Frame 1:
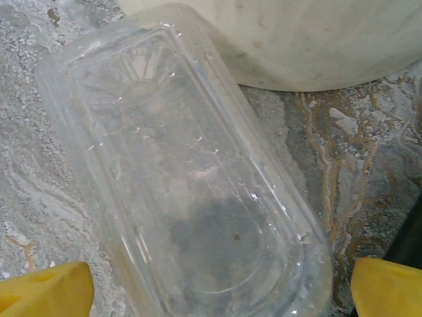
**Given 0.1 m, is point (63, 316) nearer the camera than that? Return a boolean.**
True

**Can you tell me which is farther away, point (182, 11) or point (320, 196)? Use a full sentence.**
Between point (320, 196) and point (182, 11), the one that lies farther from the camera is point (320, 196).

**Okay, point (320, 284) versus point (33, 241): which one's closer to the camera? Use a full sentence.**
Of point (33, 241) and point (320, 284), the one nearer the lens is point (320, 284).

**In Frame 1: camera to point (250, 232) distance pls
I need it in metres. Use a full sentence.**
The distance from the camera to point (250, 232) is 0.082 m.

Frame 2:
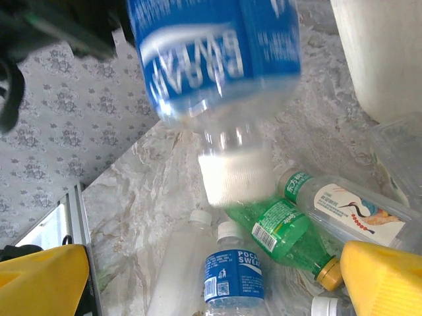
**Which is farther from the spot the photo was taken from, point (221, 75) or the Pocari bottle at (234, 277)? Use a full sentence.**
Of point (221, 75) and the Pocari bottle at (234, 277), the more distant from the viewpoint is the Pocari bottle at (234, 277).

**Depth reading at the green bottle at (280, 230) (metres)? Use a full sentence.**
The green bottle at (280, 230) lies at roughly 0.265 m from the camera.

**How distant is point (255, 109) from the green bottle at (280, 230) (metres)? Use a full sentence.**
The actual distance between the green bottle at (280, 230) and point (255, 109) is close to 0.199 m.

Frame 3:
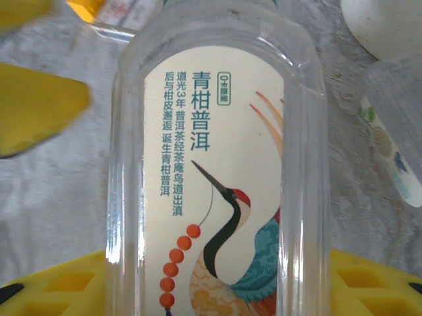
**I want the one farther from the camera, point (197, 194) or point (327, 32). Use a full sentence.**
Of point (197, 194) and point (327, 32), the camera is farther from point (327, 32).

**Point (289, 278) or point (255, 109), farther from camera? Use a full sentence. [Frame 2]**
Out of point (289, 278) and point (255, 109), the one further from the camera is point (289, 278).

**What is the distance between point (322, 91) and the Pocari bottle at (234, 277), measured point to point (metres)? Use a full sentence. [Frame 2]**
The segment joining point (322, 91) and the Pocari bottle at (234, 277) has a length of 0.323 m.

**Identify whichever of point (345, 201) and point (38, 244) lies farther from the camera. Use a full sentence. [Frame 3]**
Of the two, point (345, 201) and point (38, 244), the farther is point (38, 244).

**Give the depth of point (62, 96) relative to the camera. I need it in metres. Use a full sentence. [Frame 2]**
As far as I can tell, point (62, 96) is 0.550 m from the camera.

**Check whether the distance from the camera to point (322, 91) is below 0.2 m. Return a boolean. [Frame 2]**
False

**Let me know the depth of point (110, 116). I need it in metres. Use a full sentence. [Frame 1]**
Point (110, 116) is at a depth of 0.091 m.

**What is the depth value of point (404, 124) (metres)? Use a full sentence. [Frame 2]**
The scene depth at point (404, 124) is 0.265 m.

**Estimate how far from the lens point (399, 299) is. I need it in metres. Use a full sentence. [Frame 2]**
Point (399, 299) has a depth from the camera of 0.066 m.

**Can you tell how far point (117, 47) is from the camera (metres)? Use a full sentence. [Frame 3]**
The camera sees point (117, 47) at a depth of 0.321 m.

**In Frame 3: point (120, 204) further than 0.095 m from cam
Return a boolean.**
False

